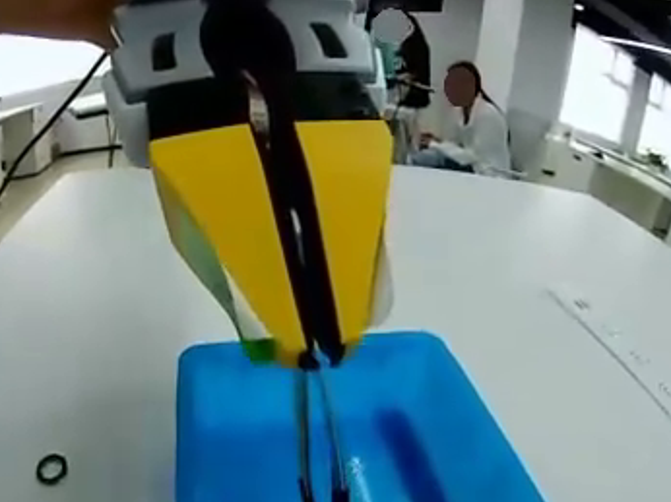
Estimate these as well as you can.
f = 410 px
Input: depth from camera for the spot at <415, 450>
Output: 18.2 cm
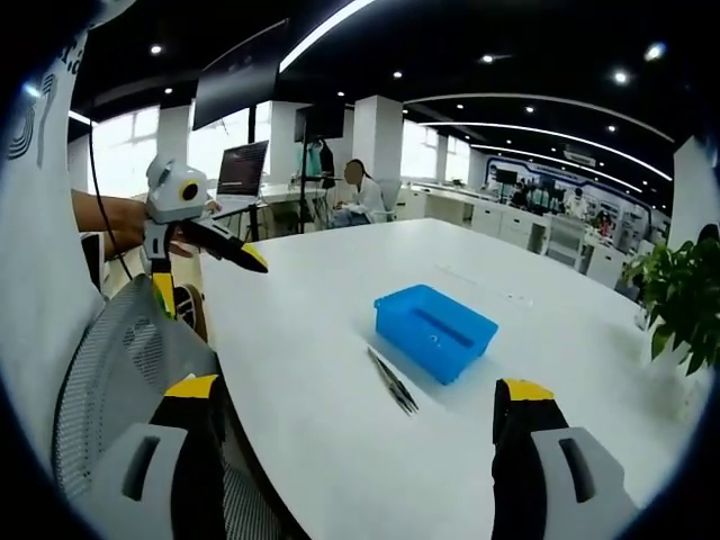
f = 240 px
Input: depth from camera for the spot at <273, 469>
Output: 16.0 cm
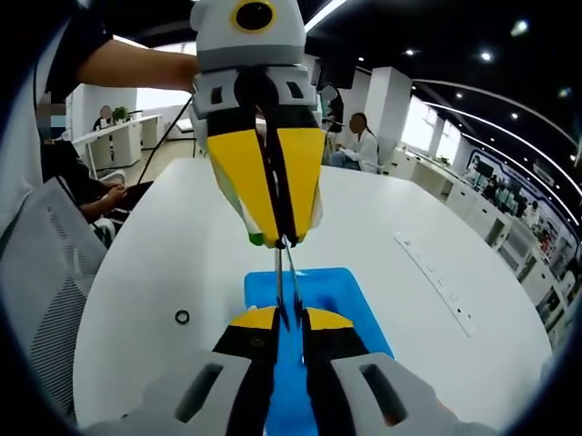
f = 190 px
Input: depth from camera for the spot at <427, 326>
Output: 20.5 cm
